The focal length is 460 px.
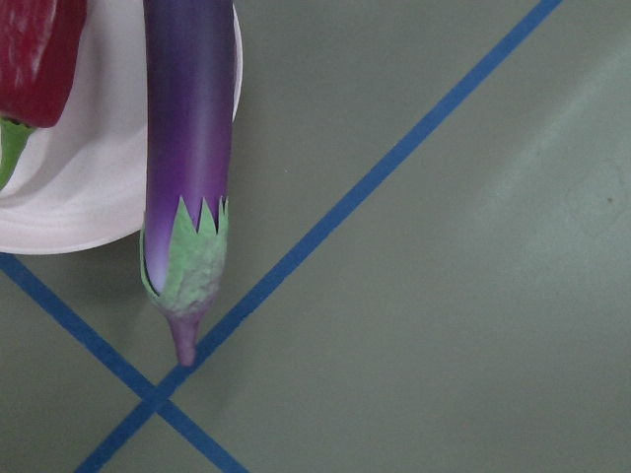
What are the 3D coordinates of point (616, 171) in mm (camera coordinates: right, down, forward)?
(195, -43, 295)

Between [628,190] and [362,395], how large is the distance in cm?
21.6

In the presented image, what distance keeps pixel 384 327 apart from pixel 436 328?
0.107 ft

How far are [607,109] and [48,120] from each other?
32.7 centimetres

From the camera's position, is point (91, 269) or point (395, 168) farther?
point (395, 168)

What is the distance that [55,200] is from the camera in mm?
249

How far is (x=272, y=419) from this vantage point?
265 mm

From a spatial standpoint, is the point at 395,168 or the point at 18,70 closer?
the point at 18,70

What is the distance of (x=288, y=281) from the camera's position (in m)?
0.268

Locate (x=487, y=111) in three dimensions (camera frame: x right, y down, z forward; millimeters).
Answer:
(107, -79, 286)

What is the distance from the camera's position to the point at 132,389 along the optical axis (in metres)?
0.256

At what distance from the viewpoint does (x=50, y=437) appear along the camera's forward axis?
0.822 ft

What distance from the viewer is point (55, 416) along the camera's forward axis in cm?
25.1

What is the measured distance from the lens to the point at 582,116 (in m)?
0.293

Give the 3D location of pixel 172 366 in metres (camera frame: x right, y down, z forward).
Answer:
(-0.081, 0.072, 0.258)

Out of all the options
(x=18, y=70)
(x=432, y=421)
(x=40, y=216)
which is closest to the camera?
(x=18, y=70)

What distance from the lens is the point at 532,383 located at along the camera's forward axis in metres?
0.284

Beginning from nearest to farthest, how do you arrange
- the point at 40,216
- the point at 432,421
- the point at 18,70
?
the point at 18,70 < the point at 40,216 < the point at 432,421

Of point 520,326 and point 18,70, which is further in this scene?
point 520,326

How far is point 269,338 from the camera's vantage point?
0.266 metres

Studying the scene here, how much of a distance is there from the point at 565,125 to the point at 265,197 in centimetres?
19.6

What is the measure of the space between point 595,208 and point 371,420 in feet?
0.639

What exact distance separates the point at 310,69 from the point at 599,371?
0.262m
